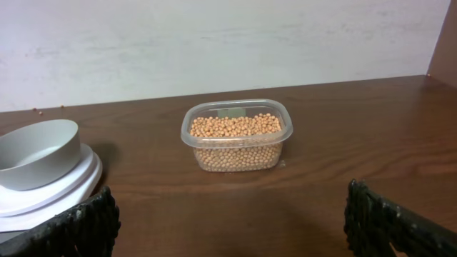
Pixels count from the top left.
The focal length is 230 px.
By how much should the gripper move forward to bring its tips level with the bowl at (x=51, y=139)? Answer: Roughly 0.248 m
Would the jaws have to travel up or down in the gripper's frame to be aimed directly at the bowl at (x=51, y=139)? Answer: Down
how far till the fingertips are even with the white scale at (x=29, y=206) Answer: Roughly 0.142 m
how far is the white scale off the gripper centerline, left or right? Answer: Left by 0.242 m
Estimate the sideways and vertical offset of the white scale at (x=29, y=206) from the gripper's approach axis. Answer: Left by 0.242 m; down by 0.134 m
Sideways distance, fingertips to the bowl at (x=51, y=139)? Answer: Left by 0.278 m
